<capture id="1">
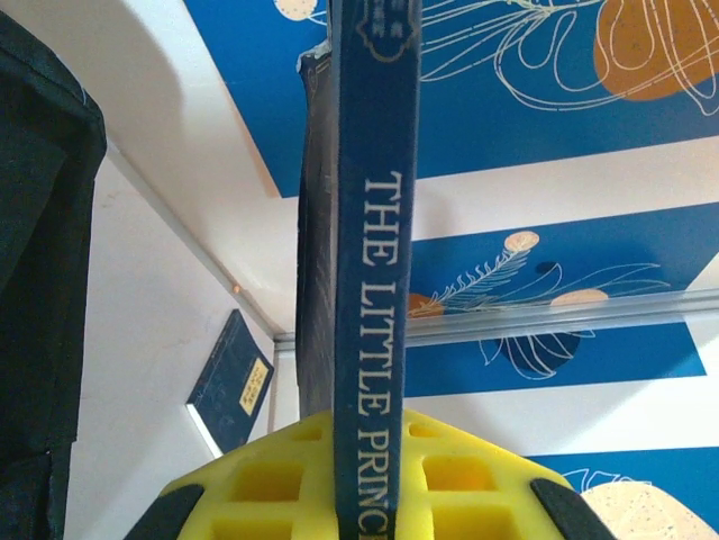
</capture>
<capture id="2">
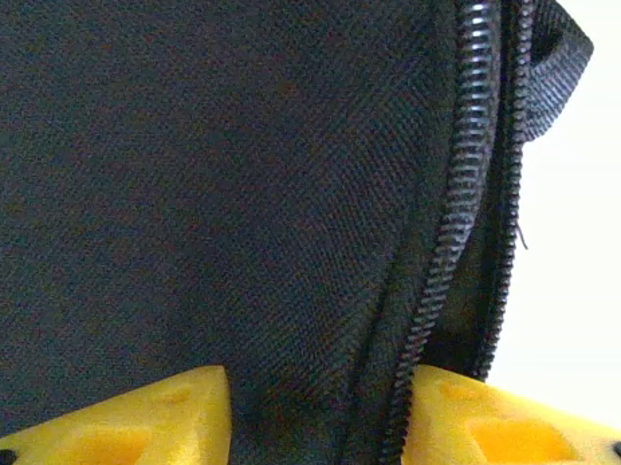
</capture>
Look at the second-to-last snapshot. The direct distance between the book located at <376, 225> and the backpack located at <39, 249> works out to 26 cm.
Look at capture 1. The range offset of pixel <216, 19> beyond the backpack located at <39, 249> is 12 cm.
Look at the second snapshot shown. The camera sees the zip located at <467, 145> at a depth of 8 cm.
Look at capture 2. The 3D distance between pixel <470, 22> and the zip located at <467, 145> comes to 2 cm.
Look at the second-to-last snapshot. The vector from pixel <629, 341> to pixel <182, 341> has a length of 74 cm.
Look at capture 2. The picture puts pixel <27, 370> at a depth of 13 cm.
